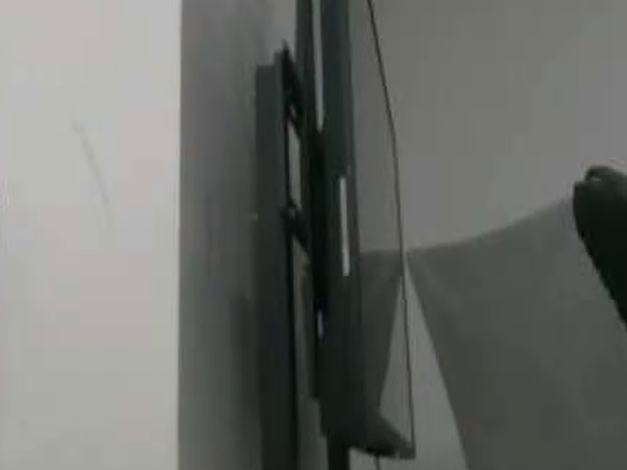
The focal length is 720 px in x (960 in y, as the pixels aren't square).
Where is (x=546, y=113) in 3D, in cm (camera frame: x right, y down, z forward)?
(82.4, -33.5, 266.8)

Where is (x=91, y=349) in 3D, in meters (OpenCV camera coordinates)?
(-0.258, 0.099, 0.820)

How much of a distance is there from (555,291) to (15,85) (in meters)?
1.166

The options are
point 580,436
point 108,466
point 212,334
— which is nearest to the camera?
point 108,466

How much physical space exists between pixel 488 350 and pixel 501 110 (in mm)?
1177

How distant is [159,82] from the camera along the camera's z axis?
848 millimetres

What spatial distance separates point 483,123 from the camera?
271.3 centimetres

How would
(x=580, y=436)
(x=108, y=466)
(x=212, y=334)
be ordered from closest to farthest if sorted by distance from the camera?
(x=108, y=466), (x=212, y=334), (x=580, y=436)

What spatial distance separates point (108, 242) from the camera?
2.732 feet

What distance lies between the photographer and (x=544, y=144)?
2654 millimetres

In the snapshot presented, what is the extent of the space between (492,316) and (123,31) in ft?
3.507

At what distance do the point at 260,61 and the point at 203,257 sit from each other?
1.390ft

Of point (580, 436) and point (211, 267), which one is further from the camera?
point (580, 436)

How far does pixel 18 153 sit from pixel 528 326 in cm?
116.2

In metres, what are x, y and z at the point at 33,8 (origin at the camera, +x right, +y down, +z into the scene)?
(-0.369, -0.223, 0.890)

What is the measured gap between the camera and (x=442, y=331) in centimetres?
172.0

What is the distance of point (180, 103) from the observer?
2.754 ft

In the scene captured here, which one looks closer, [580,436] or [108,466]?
[108,466]

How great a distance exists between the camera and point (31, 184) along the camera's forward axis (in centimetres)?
85.8

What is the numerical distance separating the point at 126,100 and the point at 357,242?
0.314 meters

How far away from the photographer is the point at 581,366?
5.412ft

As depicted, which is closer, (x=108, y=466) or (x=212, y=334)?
(x=108, y=466)

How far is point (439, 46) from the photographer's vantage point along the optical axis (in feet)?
9.172
